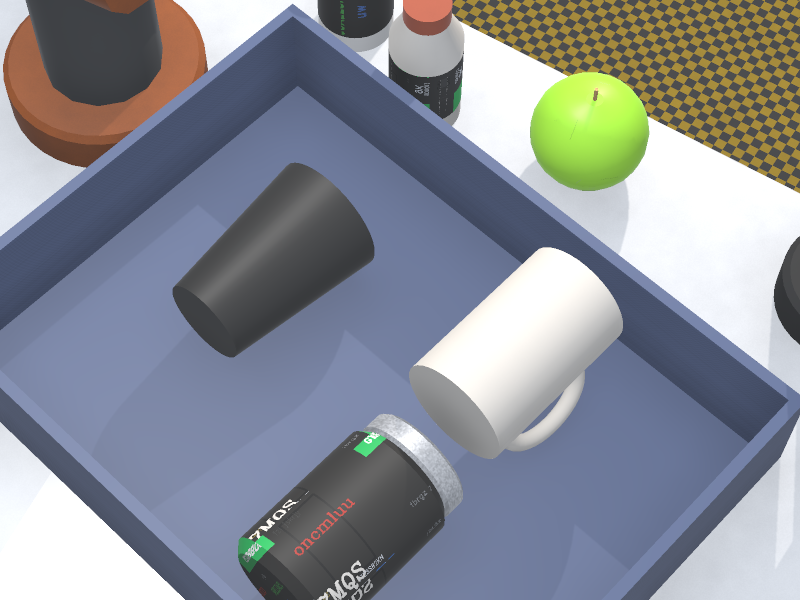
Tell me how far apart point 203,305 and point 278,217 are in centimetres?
6.8

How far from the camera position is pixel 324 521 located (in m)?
0.927

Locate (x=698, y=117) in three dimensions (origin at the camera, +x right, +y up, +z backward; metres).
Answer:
(0.331, 0.202, -1.954)

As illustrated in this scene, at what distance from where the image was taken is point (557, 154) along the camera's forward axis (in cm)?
107.9

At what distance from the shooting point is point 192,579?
93.0cm

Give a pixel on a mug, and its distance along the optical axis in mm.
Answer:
[519,356], 951 mm

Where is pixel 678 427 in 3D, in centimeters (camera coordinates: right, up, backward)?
(16.4, -7.5, -103.6)

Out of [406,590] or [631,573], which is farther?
[406,590]

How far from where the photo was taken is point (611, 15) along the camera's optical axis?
2024mm

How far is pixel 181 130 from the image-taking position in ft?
3.543

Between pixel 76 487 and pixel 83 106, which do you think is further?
pixel 83 106

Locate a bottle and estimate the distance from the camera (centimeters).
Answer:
(428, 55), 107.5 centimeters

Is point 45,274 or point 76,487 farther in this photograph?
point 45,274

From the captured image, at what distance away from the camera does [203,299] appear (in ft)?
3.287

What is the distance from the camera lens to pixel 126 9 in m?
1.005

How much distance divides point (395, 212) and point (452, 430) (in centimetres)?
17.9

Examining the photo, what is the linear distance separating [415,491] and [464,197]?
223 millimetres

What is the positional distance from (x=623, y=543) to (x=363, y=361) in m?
0.189

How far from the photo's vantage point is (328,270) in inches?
40.55
